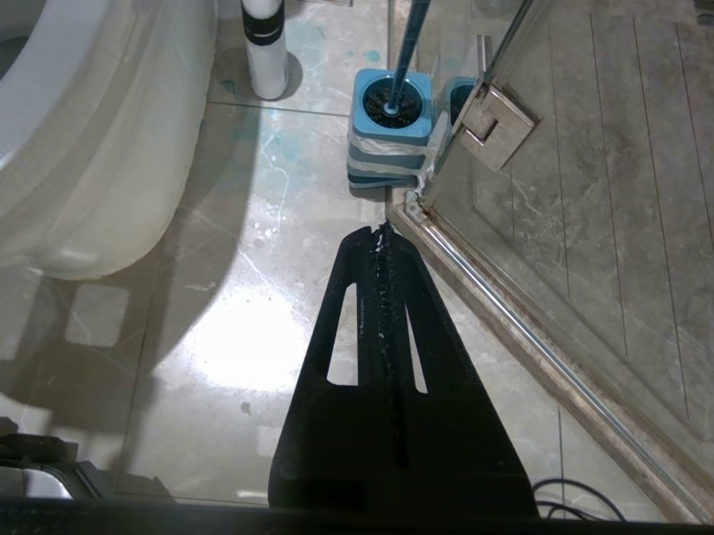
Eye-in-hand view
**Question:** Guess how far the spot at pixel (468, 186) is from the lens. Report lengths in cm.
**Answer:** I'd estimate 58.4 centimetres.

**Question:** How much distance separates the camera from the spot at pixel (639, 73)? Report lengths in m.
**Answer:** Somewhere near 0.357 metres.

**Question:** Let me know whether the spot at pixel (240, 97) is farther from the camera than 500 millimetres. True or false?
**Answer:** true

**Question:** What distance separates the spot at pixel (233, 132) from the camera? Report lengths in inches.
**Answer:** The camera is 30.5 inches from the spot at pixel (233, 132).

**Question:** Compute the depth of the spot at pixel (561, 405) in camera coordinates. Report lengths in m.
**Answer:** Around 0.700 metres.

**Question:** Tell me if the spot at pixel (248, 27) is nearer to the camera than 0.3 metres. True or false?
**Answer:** false

